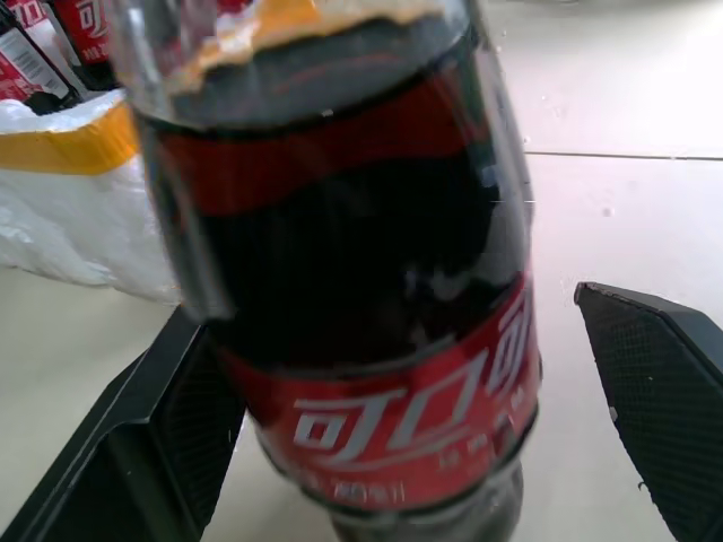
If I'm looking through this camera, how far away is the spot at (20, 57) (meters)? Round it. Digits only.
0.22
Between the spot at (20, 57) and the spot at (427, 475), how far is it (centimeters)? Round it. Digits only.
27
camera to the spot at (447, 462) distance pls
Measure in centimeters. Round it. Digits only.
7
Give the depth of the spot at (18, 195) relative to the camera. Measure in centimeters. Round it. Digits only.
18
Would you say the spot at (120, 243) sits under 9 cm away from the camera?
nope
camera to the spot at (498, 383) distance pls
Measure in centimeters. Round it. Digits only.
7
